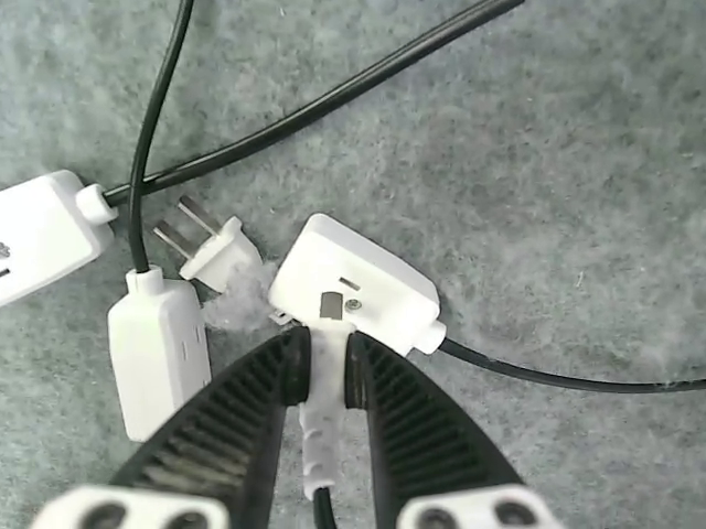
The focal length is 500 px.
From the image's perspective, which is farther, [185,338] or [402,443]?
[185,338]

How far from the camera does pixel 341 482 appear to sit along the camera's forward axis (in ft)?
0.678

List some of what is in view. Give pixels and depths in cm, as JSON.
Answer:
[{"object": "loose white plug", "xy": [221, 249], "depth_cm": 15.7}, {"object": "white outlet socket", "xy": [353, 293], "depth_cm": 15.1}, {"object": "white two-prong plug", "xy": [318, 420], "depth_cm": 13.2}]

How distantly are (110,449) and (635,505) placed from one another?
217 mm

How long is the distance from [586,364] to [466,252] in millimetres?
63

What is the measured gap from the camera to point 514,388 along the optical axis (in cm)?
18.6

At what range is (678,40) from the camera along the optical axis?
0.459ft

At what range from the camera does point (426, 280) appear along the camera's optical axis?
0.538 ft

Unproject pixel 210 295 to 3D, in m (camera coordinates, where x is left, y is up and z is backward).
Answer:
(0.053, -0.011, -0.172)

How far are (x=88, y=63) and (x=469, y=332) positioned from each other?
0.148 m

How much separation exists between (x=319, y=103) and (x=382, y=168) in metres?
0.027

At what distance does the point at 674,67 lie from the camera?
143mm

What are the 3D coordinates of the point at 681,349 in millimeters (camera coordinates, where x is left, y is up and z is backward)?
(-113, -30, -177)

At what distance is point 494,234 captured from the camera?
0.163 meters

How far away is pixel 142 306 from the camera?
149 millimetres

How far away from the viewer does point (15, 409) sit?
0.644 ft

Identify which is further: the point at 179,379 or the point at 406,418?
the point at 179,379

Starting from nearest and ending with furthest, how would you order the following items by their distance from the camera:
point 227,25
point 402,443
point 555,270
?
1. point 402,443
2. point 227,25
3. point 555,270
